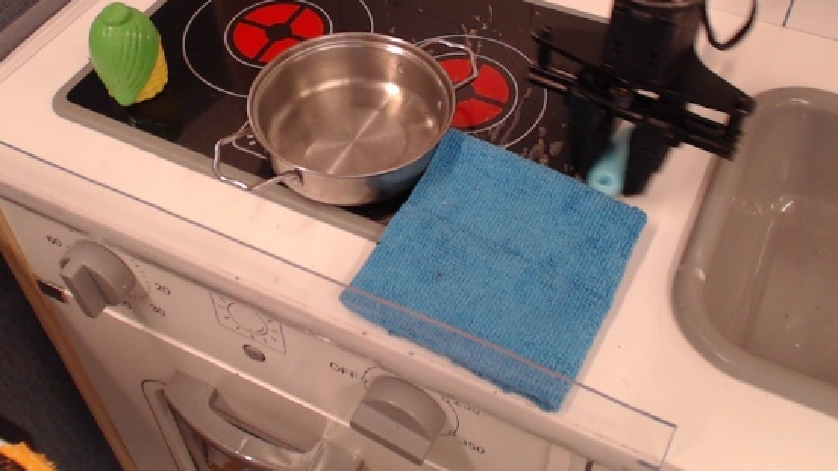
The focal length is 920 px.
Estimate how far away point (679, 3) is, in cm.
36.6
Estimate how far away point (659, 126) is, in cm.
40.2
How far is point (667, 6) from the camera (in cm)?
36.7
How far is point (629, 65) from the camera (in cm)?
39.8
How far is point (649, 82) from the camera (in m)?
0.397
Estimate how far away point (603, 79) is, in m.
0.425
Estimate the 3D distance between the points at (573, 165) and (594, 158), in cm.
1.4
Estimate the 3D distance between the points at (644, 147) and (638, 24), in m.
0.060
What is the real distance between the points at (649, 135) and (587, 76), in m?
0.039
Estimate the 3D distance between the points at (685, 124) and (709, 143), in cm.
1.3
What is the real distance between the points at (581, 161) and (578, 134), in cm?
1.6
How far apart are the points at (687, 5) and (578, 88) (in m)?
0.069
